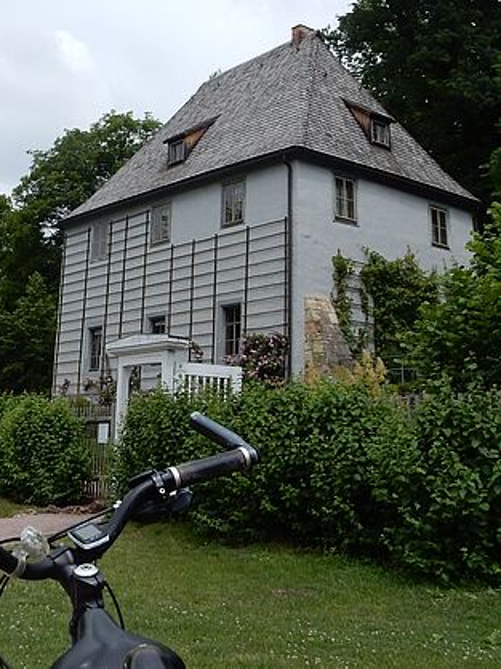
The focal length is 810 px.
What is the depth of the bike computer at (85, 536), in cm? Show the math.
Opposite edges: (67, 536), (109, 536)
True size ≈ 9.2 cm
Apparent size = 109 - 67 = 42 px
Distance from the camera = focal length · true size / apparent size = 810 · 9.2 / 42 = 177.4 cm
